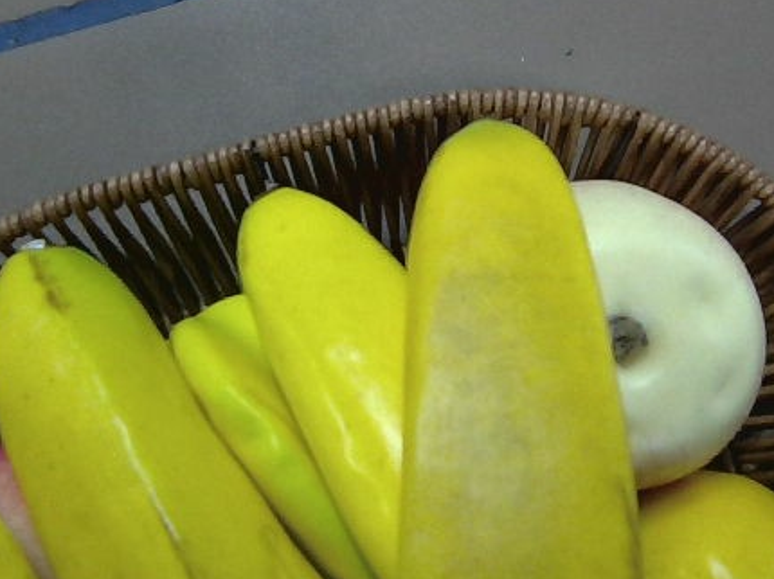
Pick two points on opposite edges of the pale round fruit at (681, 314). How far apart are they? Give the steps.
True span ≈ 6.3 cm
Edge pixels: (655, 193), (713, 458)
Span in pixels = √((713 − 655)² + (458 − 193)²) = 271 px
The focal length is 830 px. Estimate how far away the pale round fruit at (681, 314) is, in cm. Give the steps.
Depth = focal length × true span / span in pixels = 830 × 6.3 / 271 = 19.3 cm
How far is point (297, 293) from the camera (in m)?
0.18
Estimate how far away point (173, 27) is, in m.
0.28
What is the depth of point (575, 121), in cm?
23.2
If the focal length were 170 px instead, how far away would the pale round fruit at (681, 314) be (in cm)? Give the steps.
Depth = focal length × true span / span in pixels = 170 × 6.3 / 271 = 4.0 cm
